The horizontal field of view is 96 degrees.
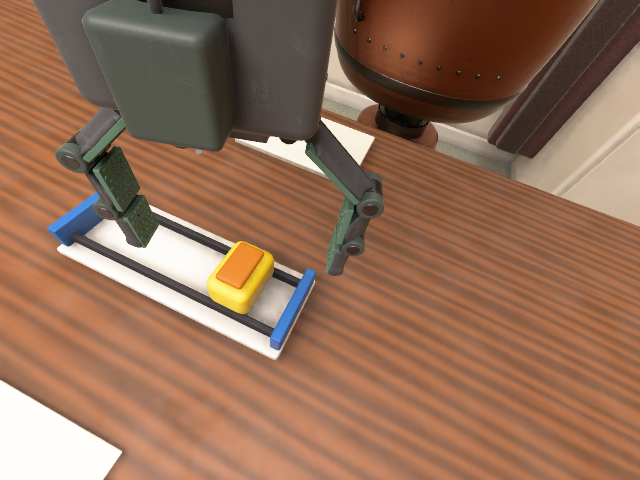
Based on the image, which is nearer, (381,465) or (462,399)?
(381,465)

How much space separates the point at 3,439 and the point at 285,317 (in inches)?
7.98

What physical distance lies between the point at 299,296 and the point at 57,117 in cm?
42.9

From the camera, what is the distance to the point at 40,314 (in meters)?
0.25

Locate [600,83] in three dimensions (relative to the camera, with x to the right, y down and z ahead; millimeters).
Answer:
(1286, -718, 1320)

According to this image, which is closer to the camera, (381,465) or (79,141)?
(79,141)

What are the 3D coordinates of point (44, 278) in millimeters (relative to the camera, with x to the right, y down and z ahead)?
(-253, 35, 264)

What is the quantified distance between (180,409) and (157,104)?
22.5 cm

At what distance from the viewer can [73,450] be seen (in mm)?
196

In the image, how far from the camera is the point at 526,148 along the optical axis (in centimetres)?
163.1

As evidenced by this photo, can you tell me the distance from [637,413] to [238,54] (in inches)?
17.13

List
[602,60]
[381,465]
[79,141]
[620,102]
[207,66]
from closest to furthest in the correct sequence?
[207,66] < [79,141] < [381,465] < [620,102] < [602,60]

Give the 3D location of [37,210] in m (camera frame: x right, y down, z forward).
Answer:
(-0.299, -0.031, 0.305)

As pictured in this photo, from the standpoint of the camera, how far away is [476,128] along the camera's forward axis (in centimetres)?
190.4

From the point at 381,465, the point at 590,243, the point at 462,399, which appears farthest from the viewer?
the point at 590,243

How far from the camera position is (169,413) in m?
0.22

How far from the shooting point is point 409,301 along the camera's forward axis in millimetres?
307

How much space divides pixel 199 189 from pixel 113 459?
0.872ft

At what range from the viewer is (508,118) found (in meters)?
1.56

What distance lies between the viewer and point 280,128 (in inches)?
4.44

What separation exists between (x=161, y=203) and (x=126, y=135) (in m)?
0.14

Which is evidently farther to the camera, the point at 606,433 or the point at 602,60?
the point at 602,60

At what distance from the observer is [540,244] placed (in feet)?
1.28
